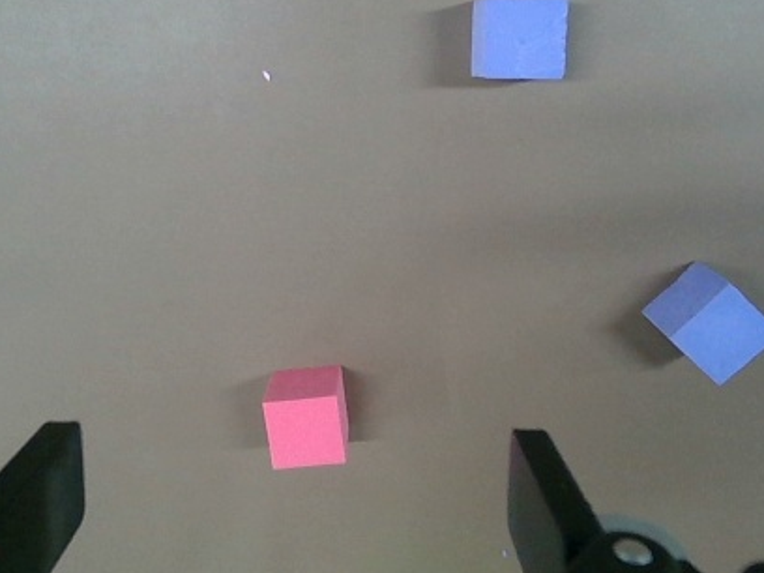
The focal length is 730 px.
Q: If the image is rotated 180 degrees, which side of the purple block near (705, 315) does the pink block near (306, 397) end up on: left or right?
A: right
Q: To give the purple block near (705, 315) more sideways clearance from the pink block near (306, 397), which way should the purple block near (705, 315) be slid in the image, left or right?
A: right
